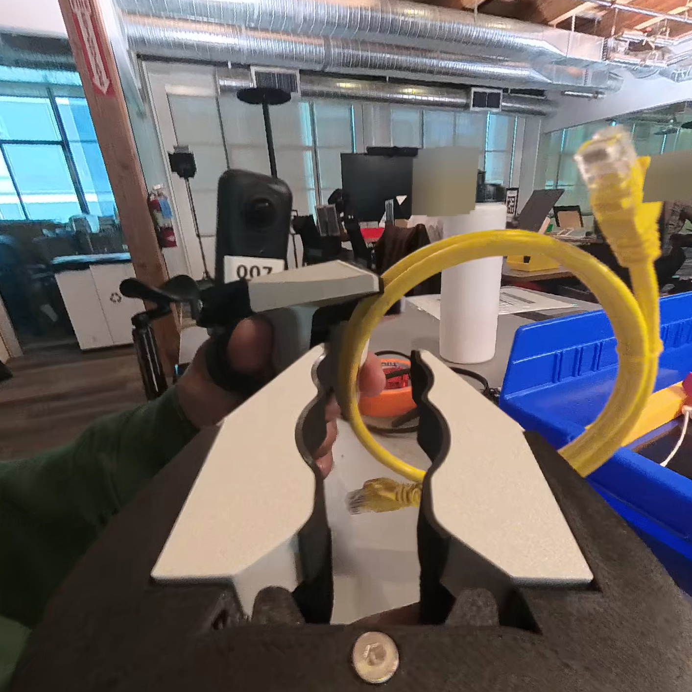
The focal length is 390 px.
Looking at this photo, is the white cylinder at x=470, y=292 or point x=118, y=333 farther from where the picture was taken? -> point x=118, y=333
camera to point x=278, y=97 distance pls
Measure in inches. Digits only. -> 131.3
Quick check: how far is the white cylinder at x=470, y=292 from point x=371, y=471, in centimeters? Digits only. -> 26.5
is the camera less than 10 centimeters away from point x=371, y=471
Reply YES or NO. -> NO
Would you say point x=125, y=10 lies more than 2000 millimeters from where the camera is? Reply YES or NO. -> YES
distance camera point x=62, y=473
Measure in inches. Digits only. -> 10.6
